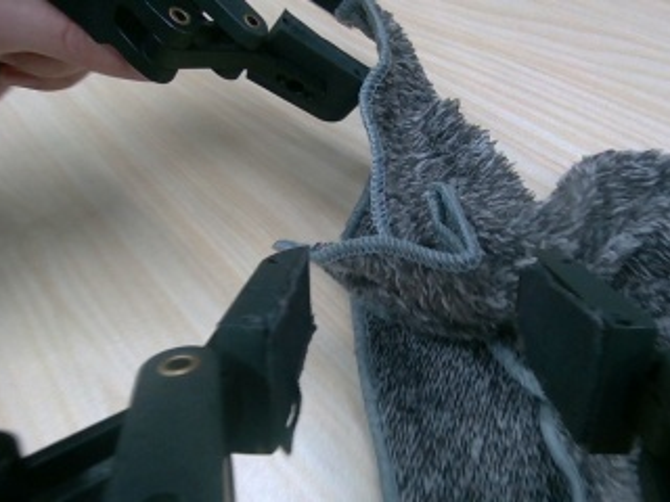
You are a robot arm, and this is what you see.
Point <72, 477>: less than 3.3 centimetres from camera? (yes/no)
No.
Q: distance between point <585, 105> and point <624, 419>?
About 19.4 centimetres.
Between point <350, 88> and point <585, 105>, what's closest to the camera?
Point <350, 88>.
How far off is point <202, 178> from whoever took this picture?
About 23.8 centimetres.
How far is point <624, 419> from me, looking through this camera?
About 6.9 centimetres.
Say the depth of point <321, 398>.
About 16.7 centimetres.
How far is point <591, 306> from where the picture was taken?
About 7.0 centimetres.
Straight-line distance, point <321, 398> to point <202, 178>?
About 13.1 centimetres.
